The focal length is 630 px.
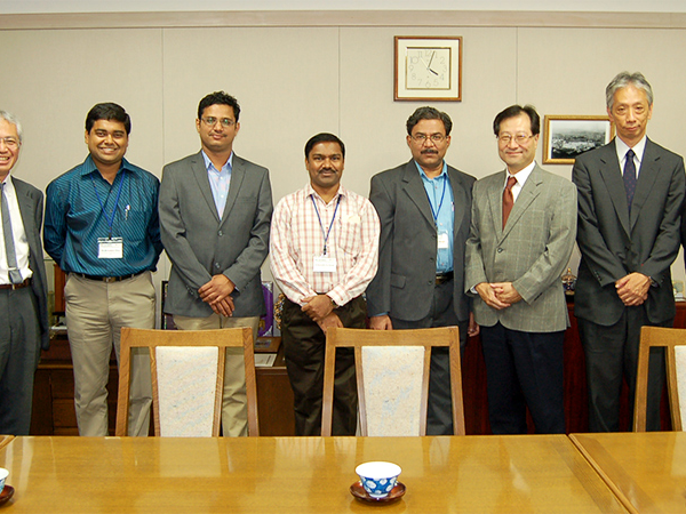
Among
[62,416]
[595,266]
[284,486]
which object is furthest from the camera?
[62,416]

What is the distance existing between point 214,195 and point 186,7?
1821mm

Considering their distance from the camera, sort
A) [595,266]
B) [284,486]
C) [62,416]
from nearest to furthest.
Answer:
[284,486] < [595,266] < [62,416]

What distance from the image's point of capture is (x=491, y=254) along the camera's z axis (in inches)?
122

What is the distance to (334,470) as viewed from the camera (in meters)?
1.66

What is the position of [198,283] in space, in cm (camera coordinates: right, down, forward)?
(-72, 13, 318)

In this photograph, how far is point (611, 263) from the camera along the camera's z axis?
9.78ft

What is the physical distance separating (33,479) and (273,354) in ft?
7.48

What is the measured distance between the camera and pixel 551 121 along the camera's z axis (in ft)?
14.3

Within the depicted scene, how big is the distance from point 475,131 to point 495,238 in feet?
5.05

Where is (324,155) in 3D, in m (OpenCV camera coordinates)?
(-0.09, -0.50, 3.11)

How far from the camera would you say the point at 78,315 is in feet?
10.8

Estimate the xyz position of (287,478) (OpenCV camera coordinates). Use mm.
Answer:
(-141, 564, 1624)

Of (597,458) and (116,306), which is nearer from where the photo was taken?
(597,458)

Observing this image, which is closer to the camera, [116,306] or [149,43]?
[116,306]

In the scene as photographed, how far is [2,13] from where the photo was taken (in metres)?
4.52

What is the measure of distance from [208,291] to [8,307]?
3.05 feet

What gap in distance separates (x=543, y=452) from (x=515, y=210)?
5.03 feet

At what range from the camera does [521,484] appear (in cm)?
157

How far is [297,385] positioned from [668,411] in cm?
228

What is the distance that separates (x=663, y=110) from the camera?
4351mm

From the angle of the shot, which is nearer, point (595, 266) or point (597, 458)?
point (597, 458)

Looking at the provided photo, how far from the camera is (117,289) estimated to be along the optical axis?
3.26m
